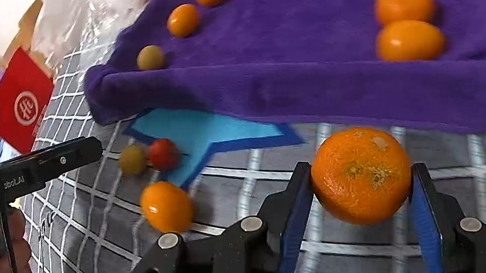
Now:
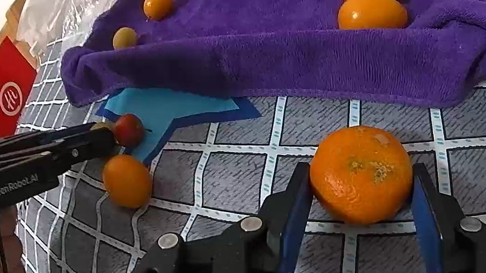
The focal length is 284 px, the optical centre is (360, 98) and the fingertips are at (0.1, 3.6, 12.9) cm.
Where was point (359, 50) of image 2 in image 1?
[404, 81]
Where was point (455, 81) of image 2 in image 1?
out of view
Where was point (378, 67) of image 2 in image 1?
[422, 97]
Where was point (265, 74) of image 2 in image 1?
[307, 101]
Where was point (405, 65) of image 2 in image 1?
[449, 96]
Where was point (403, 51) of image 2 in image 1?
[447, 83]
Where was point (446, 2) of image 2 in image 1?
[484, 33]
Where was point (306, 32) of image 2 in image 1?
[352, 62]
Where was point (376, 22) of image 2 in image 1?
[418, 51]
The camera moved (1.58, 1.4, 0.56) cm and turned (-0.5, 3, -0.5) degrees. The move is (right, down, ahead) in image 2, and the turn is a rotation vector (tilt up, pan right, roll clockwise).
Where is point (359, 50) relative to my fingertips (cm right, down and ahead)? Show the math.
Same point in image 1: (404, 81)
Lens distortion: small
With the camera's turn undone = (404, 81) rotated by (0.5, -3, 0.5) degrees = (389, 79)
Parallax in x = 389 - 359 = 30 px
Pixels from centre = 389 - 360 = 29 px
Depth = (focal length * move right - pixels from centre * move ahead) / parallax = (284 * 1.58 - 29 * 0.56) / 30 = (448.72 - 16.24) / 30 = 432.48 / 30 = 14.4 cm
Right of the camera = (x - centre x) * depth / focal length = (359 - 360) * 14.4 / 284 = -0.1 cm
Down from the camera = (y - centre y) * depth / focal length = (50 - 98) * 14.4 / 284 = -2.4 cm
From the fingertips = (right, down, depth) - fingertips = (-0.1, -2.4, 14.4) - (0.1, 3.6, 12.9) = (-0.2, -6.0, 1.5) cm
Between the fingers? no
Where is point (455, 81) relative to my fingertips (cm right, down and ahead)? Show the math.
Same point in image 1: out of view, so can't triangulate
Depth: about 13.6 cm
Right of the camera: about 4.7 cm
Down from the camera: about -0.8 cm
From the fingertips = (right, down, depth) - fingertips = (4.7, -0.8, 13.6) - (0.1, 3.6, 12.9) = (4.6, -4.4, 0.7) cm
Between the fingers? no
